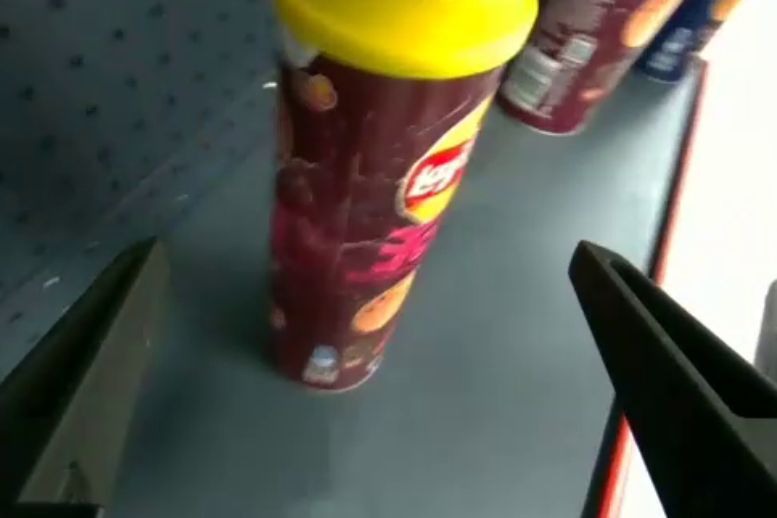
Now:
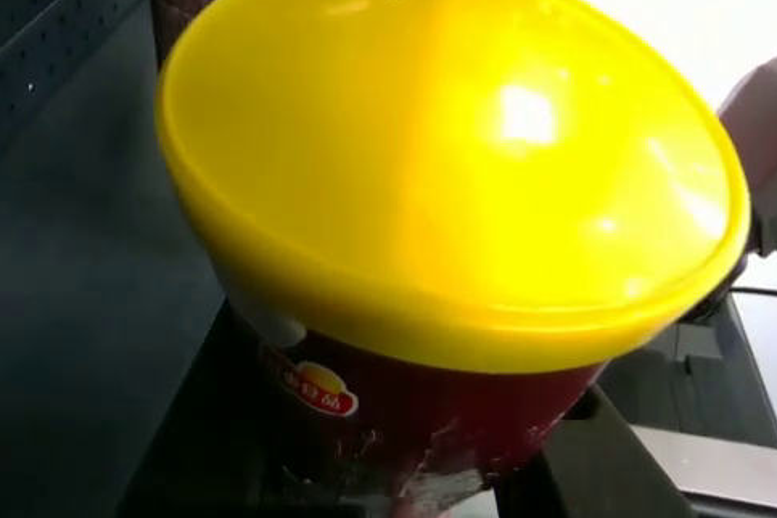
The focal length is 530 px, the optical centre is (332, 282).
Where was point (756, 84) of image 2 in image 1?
out of view
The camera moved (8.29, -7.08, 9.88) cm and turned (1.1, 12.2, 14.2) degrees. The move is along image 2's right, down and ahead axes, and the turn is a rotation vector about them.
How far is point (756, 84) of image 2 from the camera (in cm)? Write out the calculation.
In image 1: out of view, so can't triangulate
Estimated depth ~ 39.1 cm
